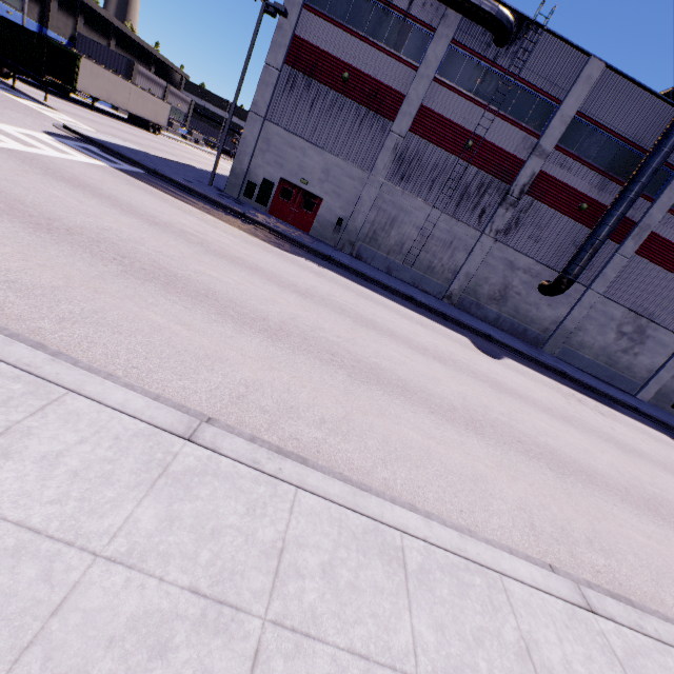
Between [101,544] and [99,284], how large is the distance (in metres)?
4.89

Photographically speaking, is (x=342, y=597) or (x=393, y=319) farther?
(x=393, y=319)

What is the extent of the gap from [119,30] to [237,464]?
7257cm

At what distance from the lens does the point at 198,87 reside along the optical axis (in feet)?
254

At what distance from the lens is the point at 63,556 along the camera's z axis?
7.33ft

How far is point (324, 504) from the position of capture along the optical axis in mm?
3559

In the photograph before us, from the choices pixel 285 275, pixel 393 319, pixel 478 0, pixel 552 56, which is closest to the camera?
pixel 285 275

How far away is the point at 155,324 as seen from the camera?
18.2 feet

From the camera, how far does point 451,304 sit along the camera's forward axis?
75.6ft

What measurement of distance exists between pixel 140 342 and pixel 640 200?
1077 inches

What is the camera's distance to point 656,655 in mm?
3789

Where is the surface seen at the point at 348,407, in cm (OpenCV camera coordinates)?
(20, 125, 601)

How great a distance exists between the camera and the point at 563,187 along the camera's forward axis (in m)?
20.3

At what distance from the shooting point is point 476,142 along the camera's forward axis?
19844 millimetres

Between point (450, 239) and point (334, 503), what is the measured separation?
69.6 ft

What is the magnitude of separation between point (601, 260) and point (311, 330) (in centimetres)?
2246

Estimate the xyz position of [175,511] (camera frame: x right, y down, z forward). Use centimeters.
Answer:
(-135, 145, 281)

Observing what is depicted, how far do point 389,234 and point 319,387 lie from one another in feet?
58.8

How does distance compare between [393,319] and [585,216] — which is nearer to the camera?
[393,319]

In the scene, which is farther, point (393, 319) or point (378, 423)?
point (393, 319)

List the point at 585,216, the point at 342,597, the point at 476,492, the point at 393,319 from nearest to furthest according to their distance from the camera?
1. the point at 342,597
2. the point at 476,492
3. the point at 393,319
4. the point at 585,216

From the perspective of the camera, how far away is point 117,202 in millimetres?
10469

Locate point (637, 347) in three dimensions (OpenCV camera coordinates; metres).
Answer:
(20.80, 0.69, 23.31)
